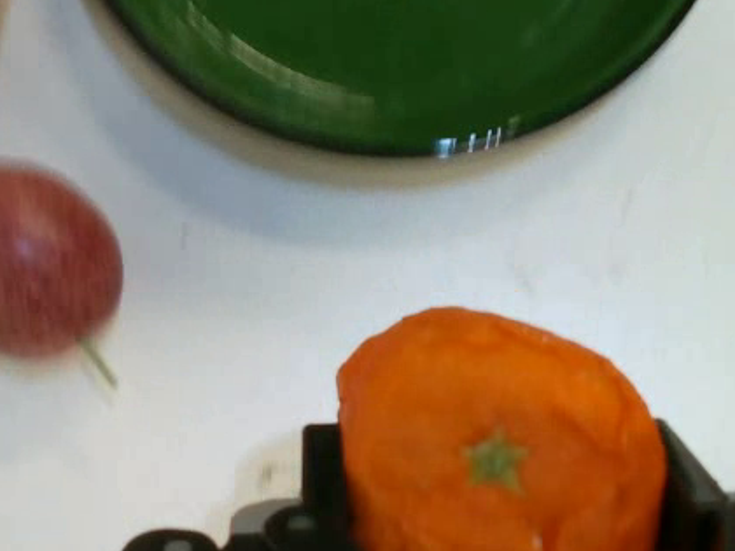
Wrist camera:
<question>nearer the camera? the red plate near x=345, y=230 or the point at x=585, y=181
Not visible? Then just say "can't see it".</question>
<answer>can't see it</answer>
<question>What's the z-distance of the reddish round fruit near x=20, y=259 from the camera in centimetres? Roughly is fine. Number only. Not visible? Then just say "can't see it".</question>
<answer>30</answer>
